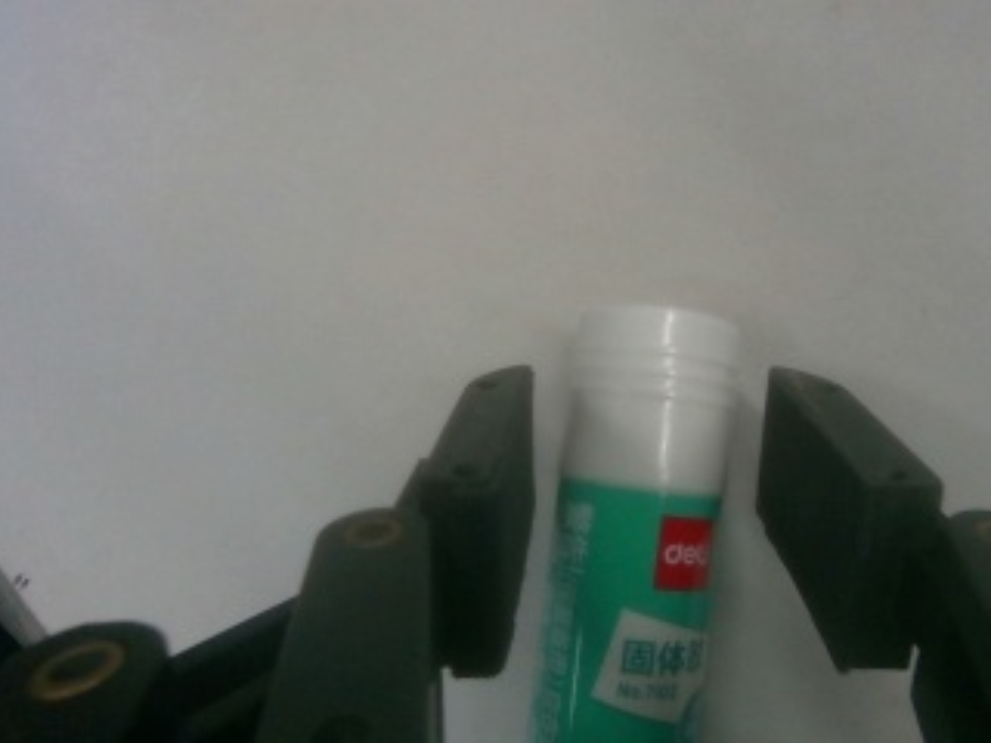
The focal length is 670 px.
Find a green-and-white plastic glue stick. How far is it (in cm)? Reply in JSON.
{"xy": [645, 571], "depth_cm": 9.0}
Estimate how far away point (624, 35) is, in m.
0.13
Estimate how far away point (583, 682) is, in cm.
9.0
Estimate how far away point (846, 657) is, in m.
0.07
